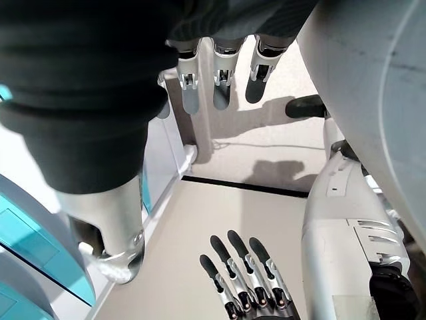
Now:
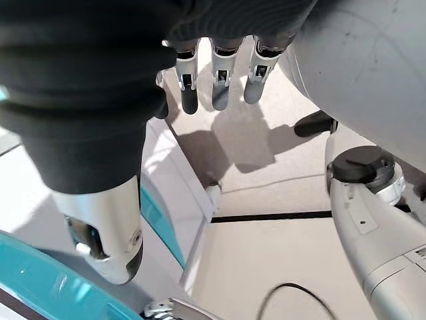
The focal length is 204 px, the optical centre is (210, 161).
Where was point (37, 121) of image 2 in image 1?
on the gripper
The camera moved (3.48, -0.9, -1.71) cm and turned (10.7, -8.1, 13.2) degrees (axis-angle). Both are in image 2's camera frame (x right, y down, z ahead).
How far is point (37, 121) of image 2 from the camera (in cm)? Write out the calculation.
Match in image 1: it moves with the camera, so can't triangulate
Depth by eye ≈ 4.7 cm
